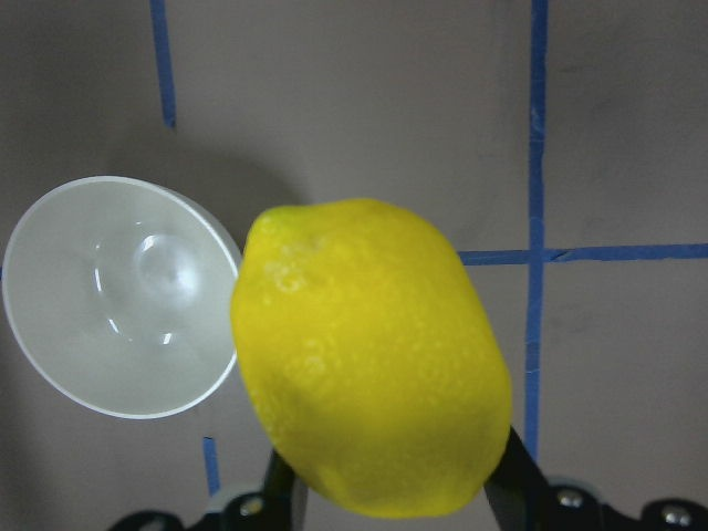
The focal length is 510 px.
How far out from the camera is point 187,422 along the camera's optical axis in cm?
40.3

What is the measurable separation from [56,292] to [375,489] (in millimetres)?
303

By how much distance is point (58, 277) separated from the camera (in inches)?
13.40

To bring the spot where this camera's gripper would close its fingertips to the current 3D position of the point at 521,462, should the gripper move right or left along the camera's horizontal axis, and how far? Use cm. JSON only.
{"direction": "right", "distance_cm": 3.0}

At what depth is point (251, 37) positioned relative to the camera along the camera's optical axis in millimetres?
332

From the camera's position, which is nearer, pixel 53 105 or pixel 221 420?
pixel 53 105

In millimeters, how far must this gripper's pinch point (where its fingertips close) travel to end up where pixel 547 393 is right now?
249

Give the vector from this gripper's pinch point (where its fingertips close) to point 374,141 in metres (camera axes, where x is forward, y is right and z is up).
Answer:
(0.181, 0.000, 0.140)

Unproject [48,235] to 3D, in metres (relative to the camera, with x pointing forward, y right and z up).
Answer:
(0.320, -0.192, 0.019)

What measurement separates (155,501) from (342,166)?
31.3cm

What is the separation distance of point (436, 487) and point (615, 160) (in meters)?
0.285

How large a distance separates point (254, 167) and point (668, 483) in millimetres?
381

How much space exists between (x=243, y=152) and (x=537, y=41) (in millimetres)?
201

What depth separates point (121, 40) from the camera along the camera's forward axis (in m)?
0.339

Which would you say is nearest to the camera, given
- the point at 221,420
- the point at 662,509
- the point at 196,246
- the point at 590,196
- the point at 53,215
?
the point at 662,509

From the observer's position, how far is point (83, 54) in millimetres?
343

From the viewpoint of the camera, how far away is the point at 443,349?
0.114 metres

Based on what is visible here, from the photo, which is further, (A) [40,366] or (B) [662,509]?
(A) [40,366]

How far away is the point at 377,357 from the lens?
0.111 metres

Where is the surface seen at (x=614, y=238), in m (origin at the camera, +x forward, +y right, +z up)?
(0.343, 0.172, 0.018)

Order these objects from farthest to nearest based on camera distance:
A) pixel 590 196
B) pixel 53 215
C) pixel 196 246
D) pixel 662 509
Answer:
pixel 196 246, pixel 590 196, pixel 53 215, pixel 662 509

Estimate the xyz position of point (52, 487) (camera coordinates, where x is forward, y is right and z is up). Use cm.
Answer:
(42.7, -25.4, -18.5)

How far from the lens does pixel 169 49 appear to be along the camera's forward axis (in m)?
0.338

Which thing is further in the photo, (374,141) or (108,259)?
(108,259)

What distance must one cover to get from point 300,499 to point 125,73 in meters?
0.313

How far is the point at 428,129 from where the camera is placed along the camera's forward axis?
33.7cm

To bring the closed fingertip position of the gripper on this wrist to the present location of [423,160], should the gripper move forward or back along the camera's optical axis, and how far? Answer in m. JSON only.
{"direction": "forward", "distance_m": 0.181}
